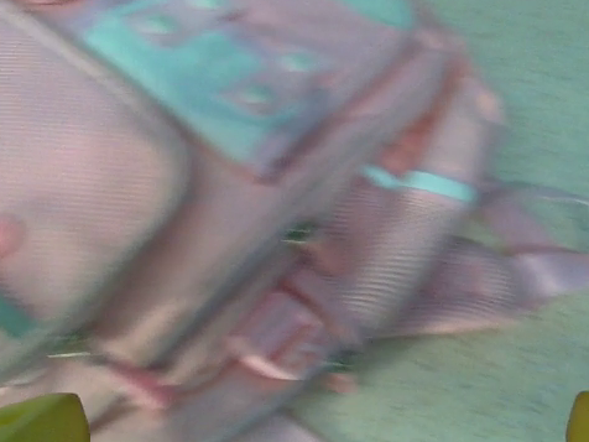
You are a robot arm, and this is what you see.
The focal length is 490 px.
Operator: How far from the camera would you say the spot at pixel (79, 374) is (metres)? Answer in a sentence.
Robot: The distance from the camera to the spot at pixel (79, 374) is 0.18 metres.
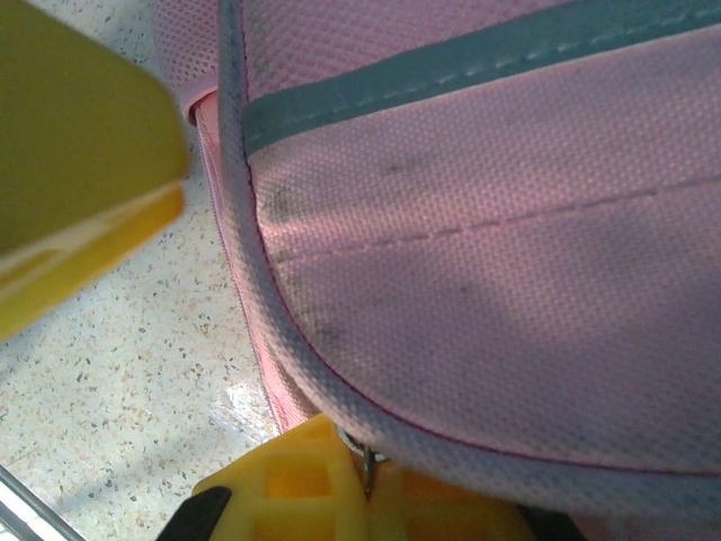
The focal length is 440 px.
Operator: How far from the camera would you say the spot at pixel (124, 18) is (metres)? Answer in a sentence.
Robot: The distance from the camera to the spot at pixel (124, 18) is 0.26 metres.
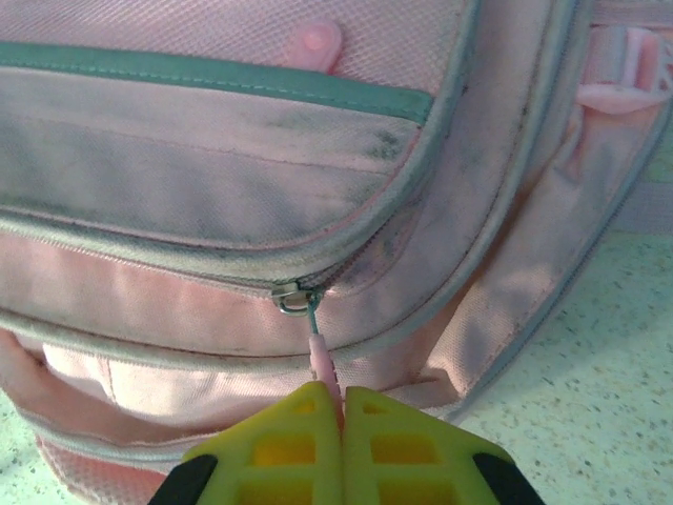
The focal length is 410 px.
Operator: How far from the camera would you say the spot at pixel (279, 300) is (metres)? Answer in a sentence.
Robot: The distance from the camera to the spot at pixel (279, 300) is 0.11 metres.
